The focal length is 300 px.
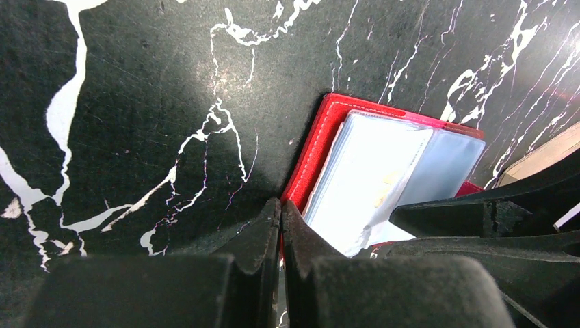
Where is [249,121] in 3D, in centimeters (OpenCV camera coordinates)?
(-1.4, -1.8, 11.7)

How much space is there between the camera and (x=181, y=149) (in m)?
0.109

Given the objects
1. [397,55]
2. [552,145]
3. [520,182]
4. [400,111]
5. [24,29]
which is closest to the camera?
[24,29]

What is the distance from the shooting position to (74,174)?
0.311ft

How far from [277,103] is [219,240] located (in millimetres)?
73

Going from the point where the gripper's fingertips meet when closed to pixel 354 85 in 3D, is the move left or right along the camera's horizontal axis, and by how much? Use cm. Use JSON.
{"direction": "right", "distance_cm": 3.4}

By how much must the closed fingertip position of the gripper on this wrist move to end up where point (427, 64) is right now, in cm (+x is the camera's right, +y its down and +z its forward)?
(7.6, -7.0, 0.1)

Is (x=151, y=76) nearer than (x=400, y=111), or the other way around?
(x=151, y=76)

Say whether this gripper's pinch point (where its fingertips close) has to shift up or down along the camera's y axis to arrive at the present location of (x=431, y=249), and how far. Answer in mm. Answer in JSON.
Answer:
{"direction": "down", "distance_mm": 26}

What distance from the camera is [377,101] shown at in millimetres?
146

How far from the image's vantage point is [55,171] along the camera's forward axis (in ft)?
0.300

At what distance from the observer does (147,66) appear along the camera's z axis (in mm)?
89

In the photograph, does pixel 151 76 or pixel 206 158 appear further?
pixel 206 158

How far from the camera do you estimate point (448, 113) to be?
185 millimetres

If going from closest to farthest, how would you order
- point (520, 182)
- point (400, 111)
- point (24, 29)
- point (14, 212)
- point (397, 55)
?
point (24, 29) < point (14, 212) < point (397, 55) < point (400, 111) < point (520, 182)

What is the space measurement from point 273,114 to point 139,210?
0.065 m

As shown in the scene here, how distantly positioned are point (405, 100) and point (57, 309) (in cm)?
16.2

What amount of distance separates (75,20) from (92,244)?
8.0cm

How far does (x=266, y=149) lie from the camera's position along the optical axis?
5.07 inches

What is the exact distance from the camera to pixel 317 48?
0.375 ft

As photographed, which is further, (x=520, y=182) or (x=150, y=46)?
(x=520, y=182)

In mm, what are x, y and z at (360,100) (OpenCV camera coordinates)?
(35, -31, 137)

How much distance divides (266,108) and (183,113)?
0.105ft

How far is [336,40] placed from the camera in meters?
0.116

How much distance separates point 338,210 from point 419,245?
0.048 m

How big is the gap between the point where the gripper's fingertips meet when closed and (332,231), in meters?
0.039

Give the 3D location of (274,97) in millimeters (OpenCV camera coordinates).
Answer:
(-4, -27, 116)
